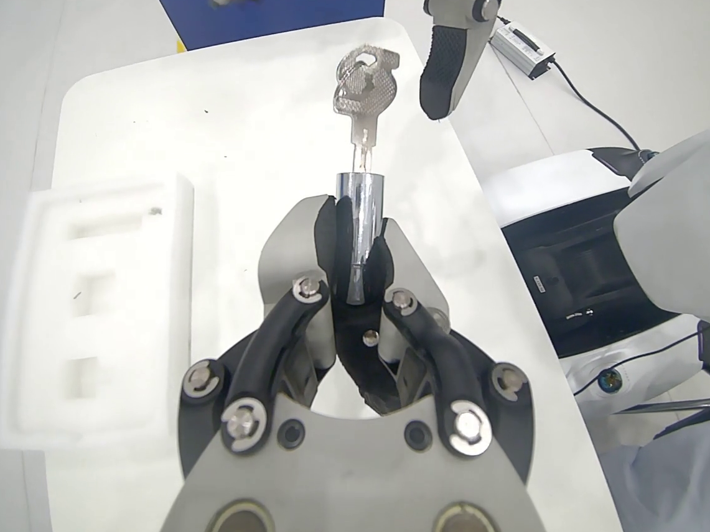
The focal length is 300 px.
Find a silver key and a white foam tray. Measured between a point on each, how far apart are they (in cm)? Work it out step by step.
Silver key: pixel (367, 86), depth ≈ 11.6 cm
White foam tray: pixel (96, 325), depth ≈ 31.2 cm
Offset in the image plane ≈ 33.5 cm
Depth offset = 31.2 - 11.6 = 19.6 cm
Distance = √(offset in the image plane² + depth offset²) = √(33.5² + 19.6²) = 38.8 cm
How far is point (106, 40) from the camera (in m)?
1.31
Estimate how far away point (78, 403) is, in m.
0.28
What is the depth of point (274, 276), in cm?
9.3
